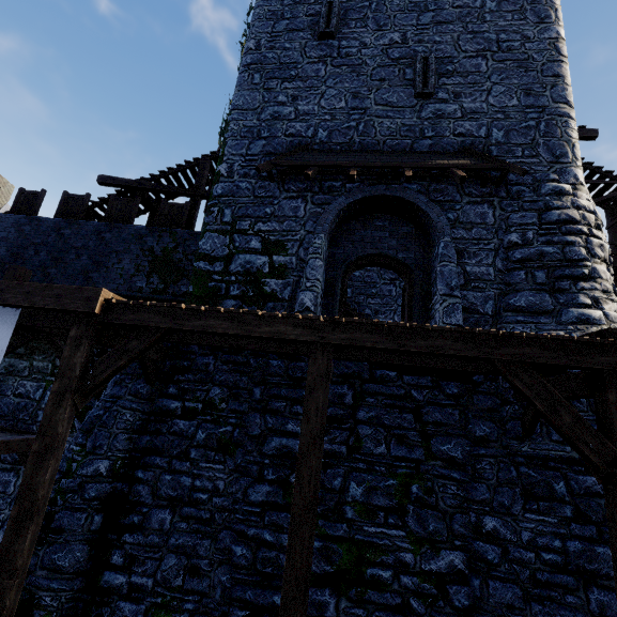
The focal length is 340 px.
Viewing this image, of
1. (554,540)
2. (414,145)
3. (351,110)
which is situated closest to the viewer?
(554,540)

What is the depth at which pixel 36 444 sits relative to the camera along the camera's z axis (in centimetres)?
512

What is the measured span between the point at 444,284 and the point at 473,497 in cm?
431

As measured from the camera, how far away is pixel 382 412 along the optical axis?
22.9 ft

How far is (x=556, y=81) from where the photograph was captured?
9395 mm

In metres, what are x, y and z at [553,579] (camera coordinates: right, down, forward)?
(3.92, 4.33, 5.52)

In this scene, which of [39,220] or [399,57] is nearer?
[399,57]

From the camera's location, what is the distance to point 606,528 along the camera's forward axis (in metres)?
5.73

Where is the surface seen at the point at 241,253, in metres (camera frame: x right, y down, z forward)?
(-1.77, -1.43, 9.00)

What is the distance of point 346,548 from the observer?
597 centimetres

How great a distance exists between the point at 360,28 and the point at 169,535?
47.7 feet

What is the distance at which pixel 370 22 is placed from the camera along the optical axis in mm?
10922

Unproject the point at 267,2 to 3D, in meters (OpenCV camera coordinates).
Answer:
(-1.41, -10.61, 11.82)

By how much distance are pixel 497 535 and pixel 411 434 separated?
205 cm

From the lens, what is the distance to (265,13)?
459 inches

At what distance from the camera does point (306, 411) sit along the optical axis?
4881mm

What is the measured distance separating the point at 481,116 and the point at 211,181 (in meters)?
11.3

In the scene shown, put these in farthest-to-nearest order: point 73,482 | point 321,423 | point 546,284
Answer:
1. point 546,284
2. point 73,482
3. point 321,423

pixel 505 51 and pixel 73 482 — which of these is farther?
pixel 505 51

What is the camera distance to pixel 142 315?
560 centimetres

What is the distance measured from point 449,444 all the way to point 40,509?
6.87 meters

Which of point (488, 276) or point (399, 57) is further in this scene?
point (399, 57)

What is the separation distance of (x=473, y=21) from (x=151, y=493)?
598 inches
